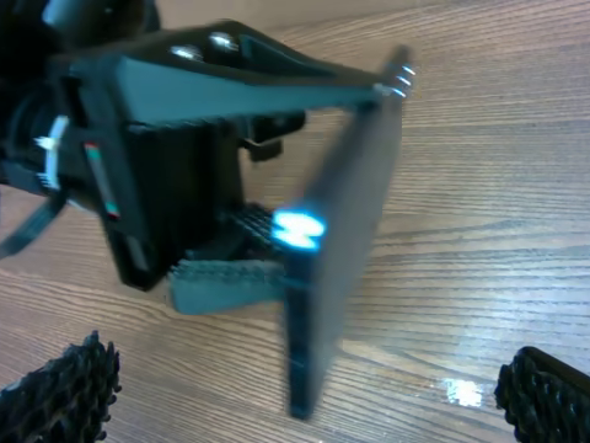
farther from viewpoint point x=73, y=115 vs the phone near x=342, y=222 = Point x=73, y=115.
